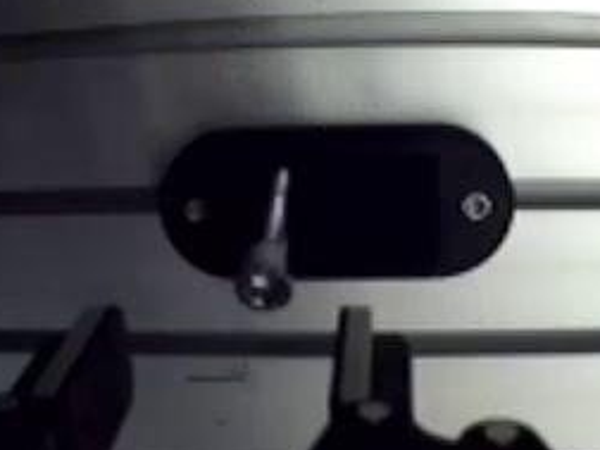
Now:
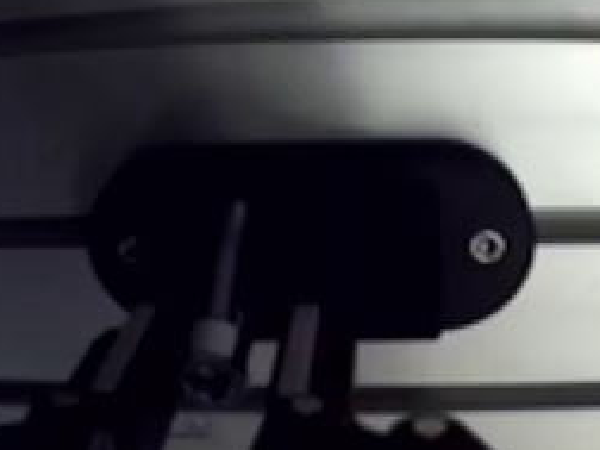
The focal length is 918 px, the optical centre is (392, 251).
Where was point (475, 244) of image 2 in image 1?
[466, 204]
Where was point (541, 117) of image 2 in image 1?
[519, 108]
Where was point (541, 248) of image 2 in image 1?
[518, 212]
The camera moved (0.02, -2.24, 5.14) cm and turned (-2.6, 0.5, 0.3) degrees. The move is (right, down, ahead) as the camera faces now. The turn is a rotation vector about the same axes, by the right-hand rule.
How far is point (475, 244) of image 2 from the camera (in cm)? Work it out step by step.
In image 1: (466, 204)
Lens distortion: small
With the camera's turn undone = (466, 204) rotated by (2.6, -0.5, -0.3) degrees = (458, 162)
Parallax in y = 162 - 244 = -82 px
Pixels from centre = 162 - 251 = -89 px
Depth = (focal length · move down - pixels from centre · move ahead) / parallax = (918 · (-2.24) - (-89) · 5.14) / (-82) = (-2056.32 - (-457.46)) / (-82) = -1598.86 / (-82) = 19.5 cm
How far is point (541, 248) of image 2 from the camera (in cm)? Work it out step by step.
In image 1: (518, 212)
Lens distortion: small
With the camera's turn undone = (518, 212) rotated by (2.6, -0.5, -0.3) degrees = (510, 170)
Parallax in y = 170 - 248 = -78 px
Pixels from centre = 170 - 251 = -81 px
Depth = (focal length · move down - pixels from centre · move ahead) / parallax = (918 · (-2.24) - (-81) · 5.14) / (-78) = (-2056.32 - (-416.34)) / (-78) = -1639.98 / (-78) = 21.0 cm
